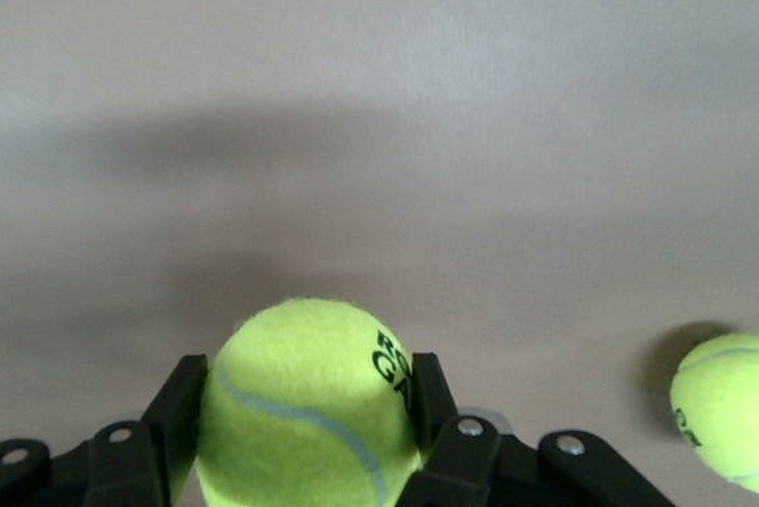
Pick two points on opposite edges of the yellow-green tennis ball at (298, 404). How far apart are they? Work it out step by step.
True size ≈ 5.4 cm
Edges: (201, 404), (410, 404)
Apparent size = 410 − 201 = 209 px
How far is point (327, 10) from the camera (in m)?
0.241
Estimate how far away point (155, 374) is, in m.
0.272
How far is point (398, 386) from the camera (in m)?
0.135
